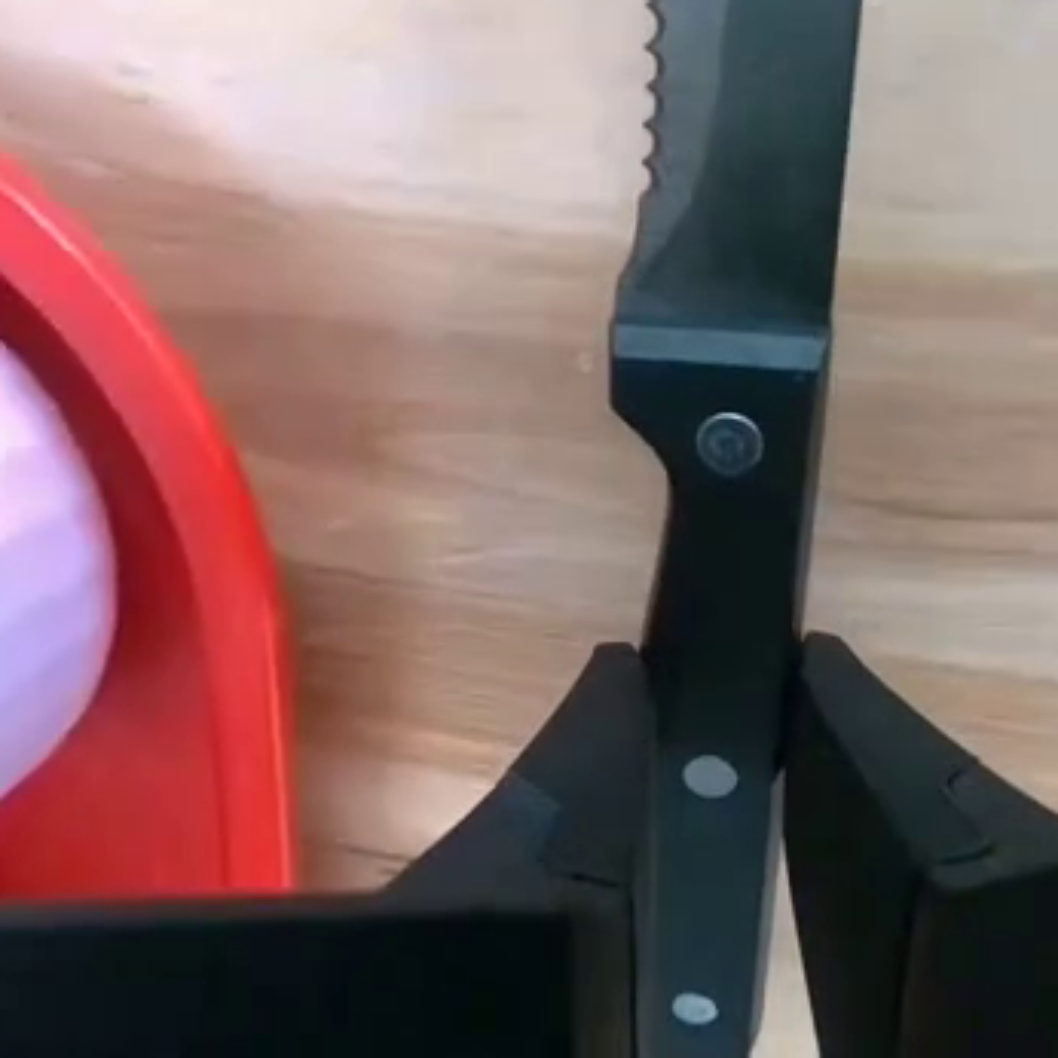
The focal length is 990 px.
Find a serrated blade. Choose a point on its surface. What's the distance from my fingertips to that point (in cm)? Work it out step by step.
Where the fingertips would meet: at (707, 679), depth ≈ 10.9 cm
Serrated blade: at (753, 47), depth ≈ 8.3 cm
Ahead = object depth - fingertip depth = 8.3 - 10.9 = -2.6 cm
Right of the fingertips ≈ 0.1 cm
Down from the fingertips ≈ -5.7 cm
Straight-line distance = √(ahead² + right² + down²) = √((-2.6)² + 0.1² + (-5.7)²) = 6.3 cm
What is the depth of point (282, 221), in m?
0.129
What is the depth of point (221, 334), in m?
0.136
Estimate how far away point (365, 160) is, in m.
0.124
